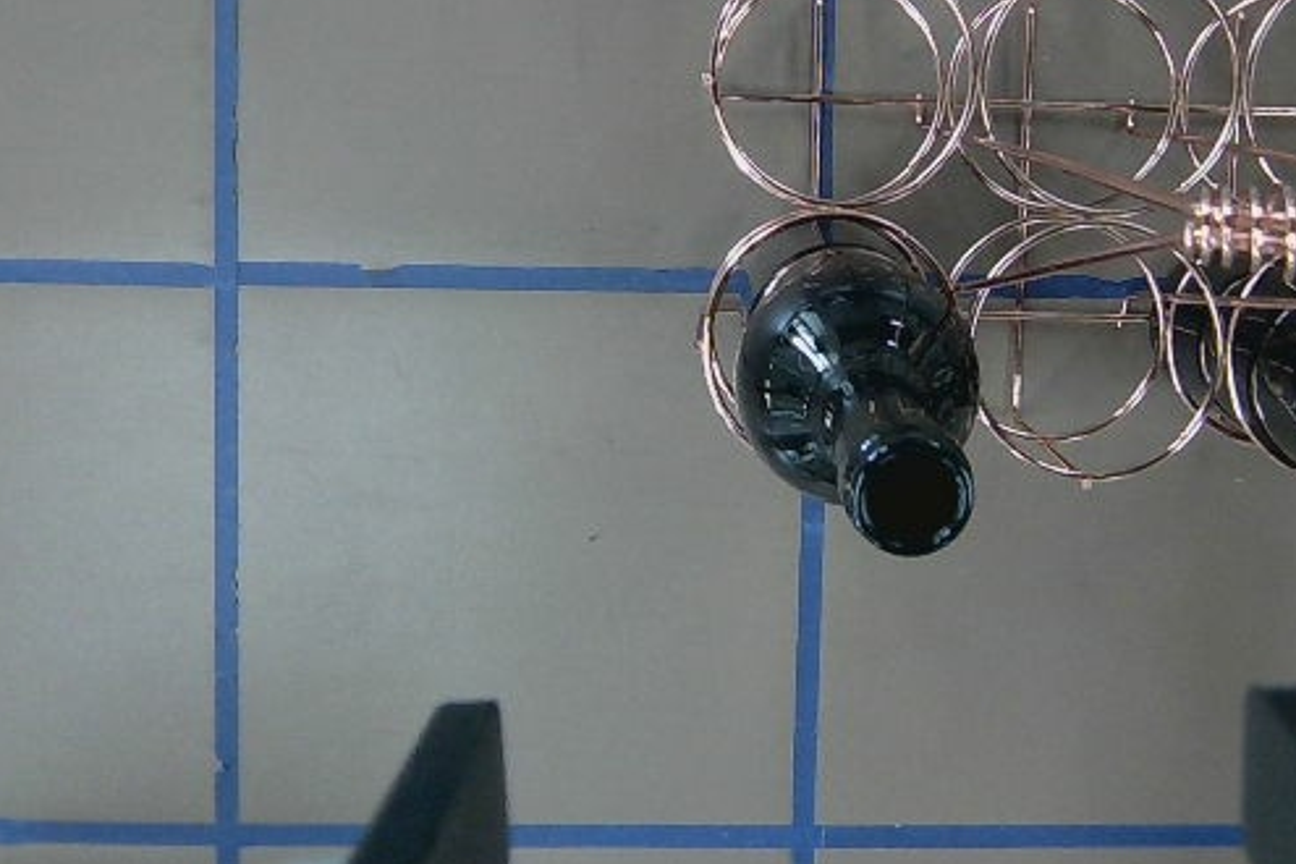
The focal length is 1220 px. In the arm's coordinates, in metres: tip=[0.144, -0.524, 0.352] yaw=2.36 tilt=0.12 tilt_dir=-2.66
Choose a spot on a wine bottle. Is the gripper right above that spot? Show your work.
Wine bottle: at (854, 370)
Spot straight below the gripper: (796, 478)
Error right in the picture ≈ 0.015 m
Error up in the picture ≈ 0.032 m
Picture right, in the arm's axes = (cos(yaw), sin(yaw)) = (cos(2.36), sin(2.36)) = (-0.710, 0.704)
Picture up, in the arm's axes = (-sin(yaw), cos(yaw)) = (-0.704, -0.710)
Move = error right · picture right + error up · picture up = 0.015 · (-0.710, 0.704) + 0.032 · (-0.704, -0.710) = (-0.033, -0.012) m
Goal = tip + move = (0.144, -0.524) + (-0.033, -0.012) = (0.111, -0.536) m
Distance to move = √((-0.033)² + (-0.012)²) = 0.035 m
Lined up (within 0.02 m)? 0.035 ≥ 0.02, so no
